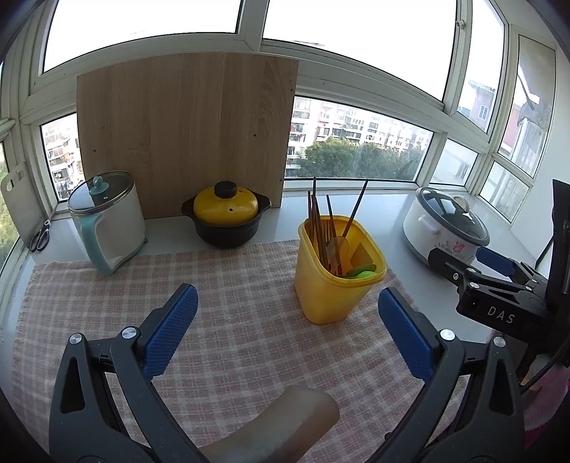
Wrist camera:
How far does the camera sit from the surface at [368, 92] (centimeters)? About 53.8 centimeters.
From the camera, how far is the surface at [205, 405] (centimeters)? About 21.5 centimeters.
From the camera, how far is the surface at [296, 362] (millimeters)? About 297 millimeters.
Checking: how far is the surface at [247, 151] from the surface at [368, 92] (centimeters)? About 40.9 centimeters.
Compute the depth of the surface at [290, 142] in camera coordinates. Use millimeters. About 656 millimeters.
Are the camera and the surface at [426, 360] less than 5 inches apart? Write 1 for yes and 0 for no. 1
